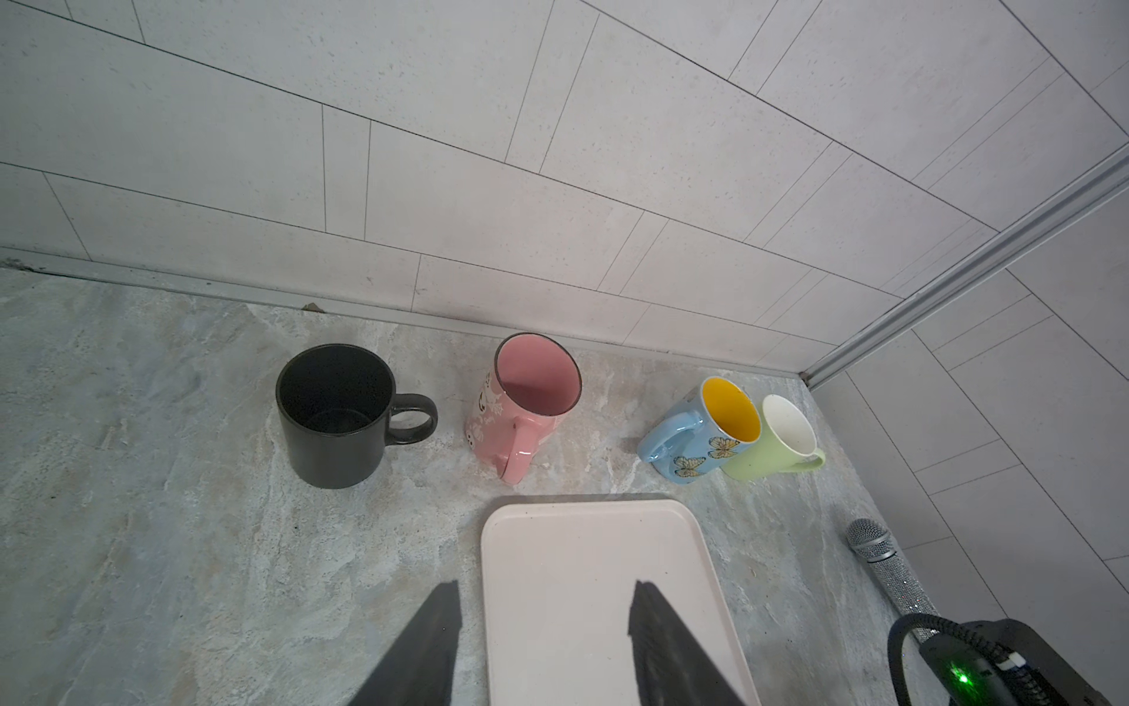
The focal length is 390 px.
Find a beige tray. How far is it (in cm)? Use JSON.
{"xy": [566, 555], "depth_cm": 39.2}
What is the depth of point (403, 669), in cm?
6.5
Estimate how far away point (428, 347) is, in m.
0.46
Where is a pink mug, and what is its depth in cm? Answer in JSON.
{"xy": [531, 390], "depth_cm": 41.9}
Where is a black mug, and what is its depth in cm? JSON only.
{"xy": [338, 400], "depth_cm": 36.5}
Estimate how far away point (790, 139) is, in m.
0.42
